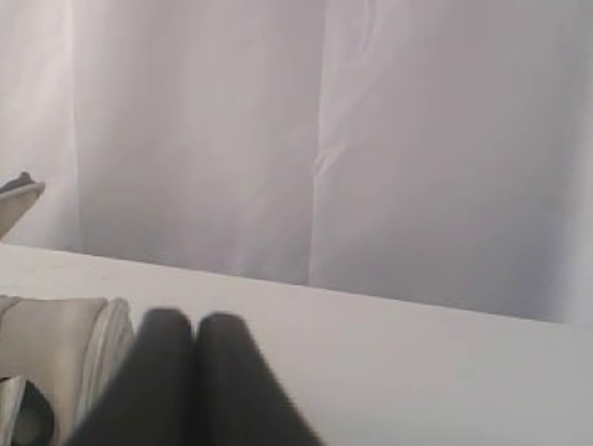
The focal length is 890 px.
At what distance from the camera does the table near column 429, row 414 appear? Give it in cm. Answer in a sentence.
In this image, the depth of the table near column 429, row 414 is roughly 69.8 centimeters.

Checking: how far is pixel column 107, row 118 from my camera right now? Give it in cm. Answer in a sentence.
In camera coordinates, pixel column 107, row 118 has a depth of 84.1 centimeters.

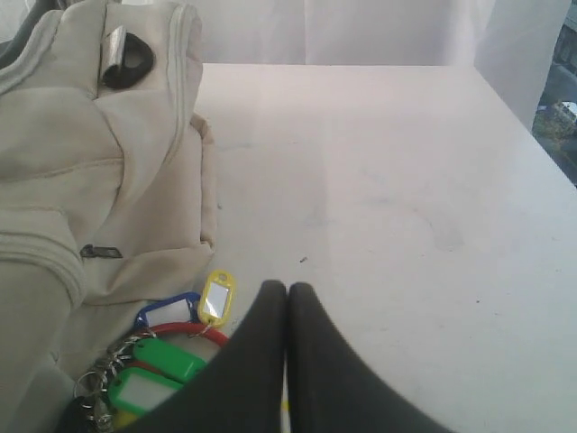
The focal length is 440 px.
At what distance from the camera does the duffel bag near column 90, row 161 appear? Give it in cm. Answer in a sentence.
In this image, the depth of the duffel bag near column 90, row 161 is roughly 20.2 centimeters.

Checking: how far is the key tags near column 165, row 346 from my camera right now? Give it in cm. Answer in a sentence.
In camera coordinates, the key tags near column 165, row 346 have a depth of 26.6 centimeters.

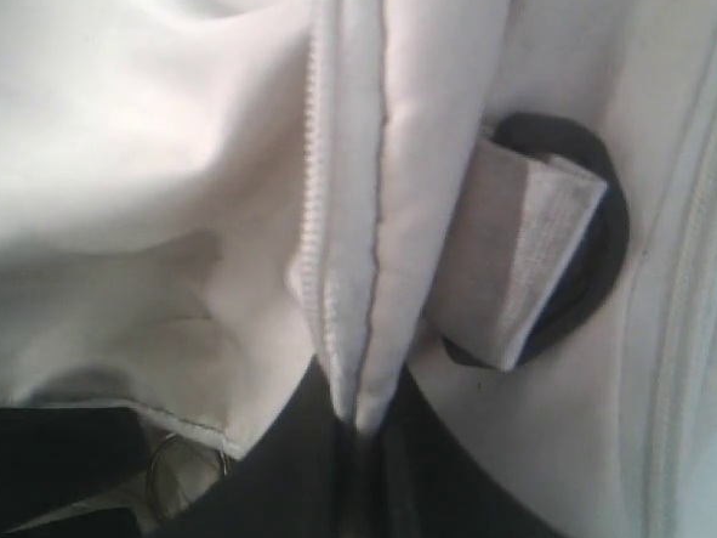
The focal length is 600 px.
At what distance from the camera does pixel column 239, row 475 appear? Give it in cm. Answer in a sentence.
In this image, the depth of pixel column 239, row 475 is roughly 7.5 centimeters.

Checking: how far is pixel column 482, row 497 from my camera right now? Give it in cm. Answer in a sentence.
In camera coordinates, pixel column 482, row 497 has a depth of 7.3 centimeters.

